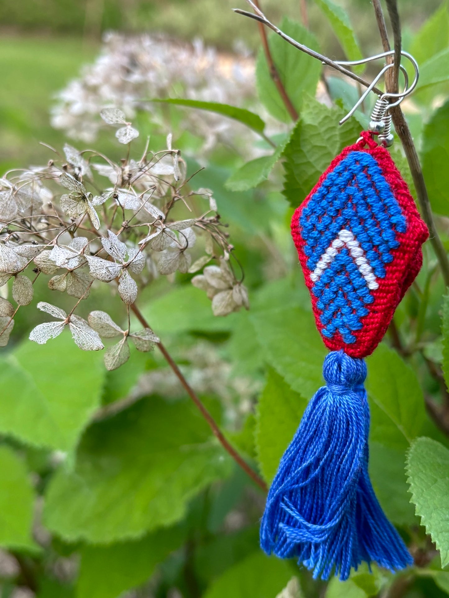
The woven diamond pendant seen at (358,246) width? Around 0.021 m
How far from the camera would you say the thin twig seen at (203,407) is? Around 0.158 m
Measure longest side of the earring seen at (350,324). Around 0.089 m
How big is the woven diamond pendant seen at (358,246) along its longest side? Around 0.037 m
